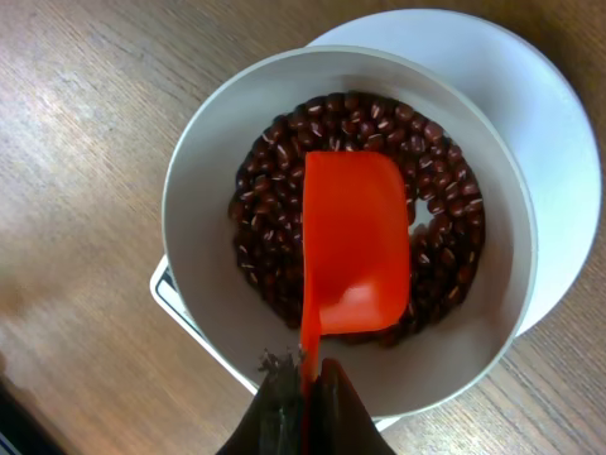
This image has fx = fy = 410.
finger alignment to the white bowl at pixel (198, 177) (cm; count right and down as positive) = -4.2, -2.6
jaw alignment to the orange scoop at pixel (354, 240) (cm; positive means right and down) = +1.1, -2.2
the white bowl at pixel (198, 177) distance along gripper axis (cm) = 6.8
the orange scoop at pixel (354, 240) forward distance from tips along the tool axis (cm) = 2.6
